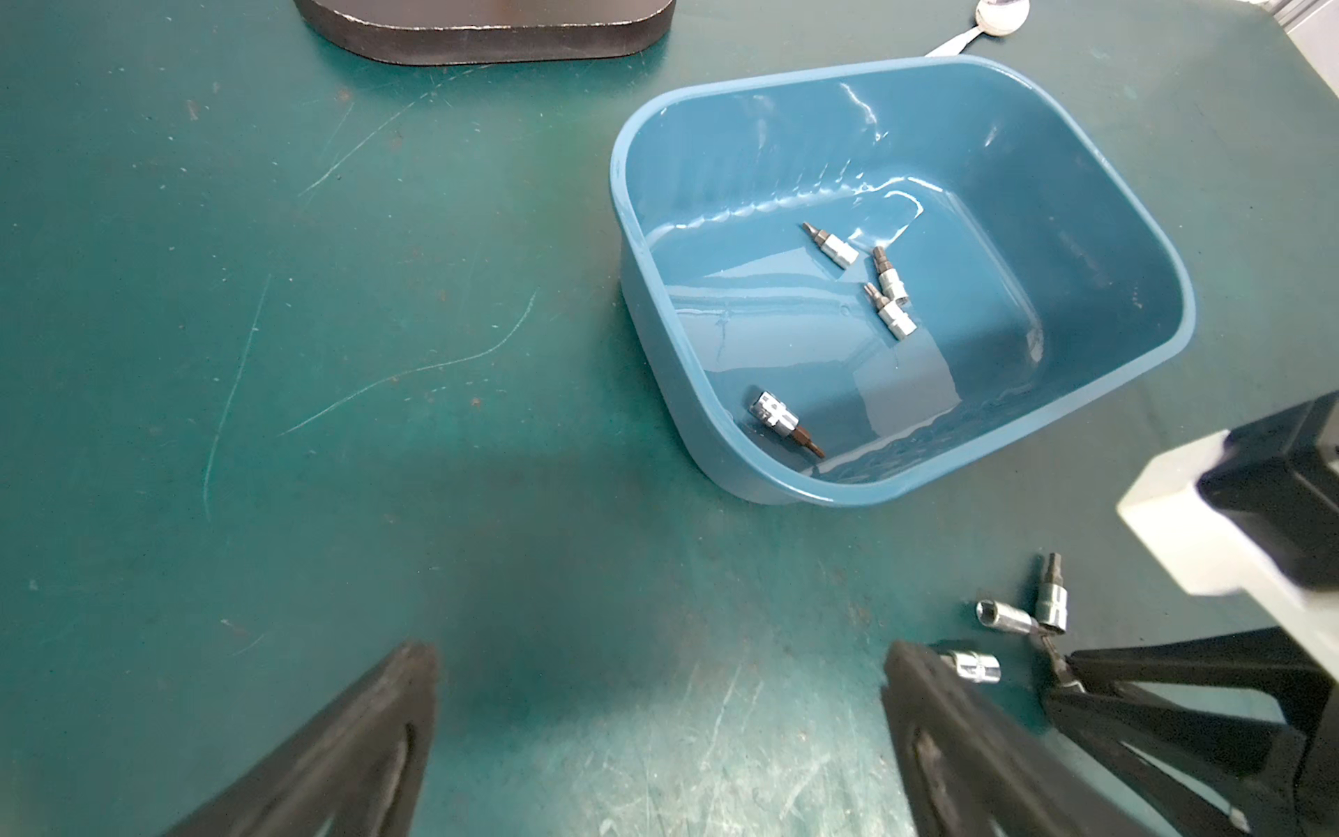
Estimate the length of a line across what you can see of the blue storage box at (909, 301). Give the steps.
Real span ~ 16.5 cm
Endpoints: (805, 71), (980, 456)
Apparent span = sqrt((980 - 805)**2 + (456 - 71)**2) = 423 px
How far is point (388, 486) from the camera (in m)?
0.174
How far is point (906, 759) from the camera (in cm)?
8.2
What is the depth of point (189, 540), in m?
0.157
